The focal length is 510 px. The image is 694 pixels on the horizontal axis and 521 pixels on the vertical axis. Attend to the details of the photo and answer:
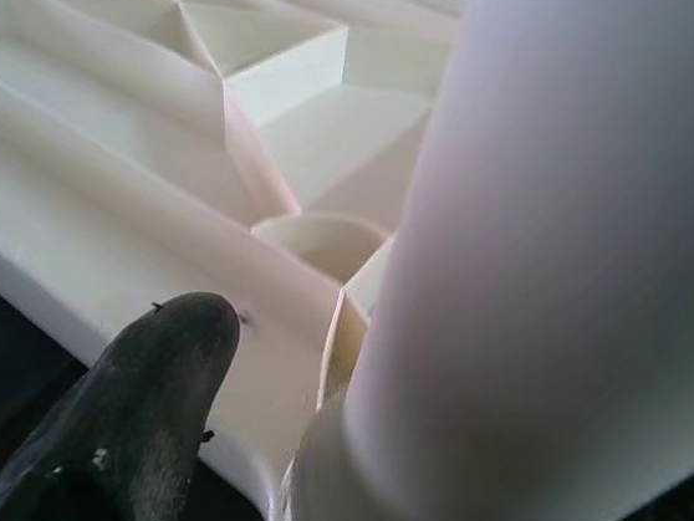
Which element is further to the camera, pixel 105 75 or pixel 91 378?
pixel 105 75

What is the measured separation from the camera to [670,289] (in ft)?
0.146

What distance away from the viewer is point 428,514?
0.061 m

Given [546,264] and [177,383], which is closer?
[546,264]

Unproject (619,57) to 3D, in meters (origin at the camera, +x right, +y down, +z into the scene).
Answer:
(0.019, -0.014, 0.036)

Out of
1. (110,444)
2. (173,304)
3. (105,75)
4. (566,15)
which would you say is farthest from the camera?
(105,75)

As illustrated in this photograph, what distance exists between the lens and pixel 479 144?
4.3 centimetres

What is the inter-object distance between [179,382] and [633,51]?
6.5cm

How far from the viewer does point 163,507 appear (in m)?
0.062

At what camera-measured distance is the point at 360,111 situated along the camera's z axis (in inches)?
9.18

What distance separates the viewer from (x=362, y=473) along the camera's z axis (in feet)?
0.205

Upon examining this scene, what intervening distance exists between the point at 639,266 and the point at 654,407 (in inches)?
0.74

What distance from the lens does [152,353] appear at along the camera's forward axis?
69mm

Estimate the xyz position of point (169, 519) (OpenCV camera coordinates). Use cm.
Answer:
(-2.2, 3.3, 6.3)

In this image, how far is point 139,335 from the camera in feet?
0.234

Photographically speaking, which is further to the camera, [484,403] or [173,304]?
[173,304]

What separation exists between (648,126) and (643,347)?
2.2 centimetres

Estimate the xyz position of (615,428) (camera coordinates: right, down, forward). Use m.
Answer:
(0.029, 0.018, 0.055)

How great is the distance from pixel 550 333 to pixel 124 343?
0.180 ft

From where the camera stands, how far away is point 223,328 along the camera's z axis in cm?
8.6

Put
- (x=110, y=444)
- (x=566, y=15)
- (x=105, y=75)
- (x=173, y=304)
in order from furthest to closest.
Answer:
1. (x=105, y=75)
2. (x=173, y=304)
3. (x=110, y=444)
4. (x=566, y=15)

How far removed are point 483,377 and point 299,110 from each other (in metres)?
0.191
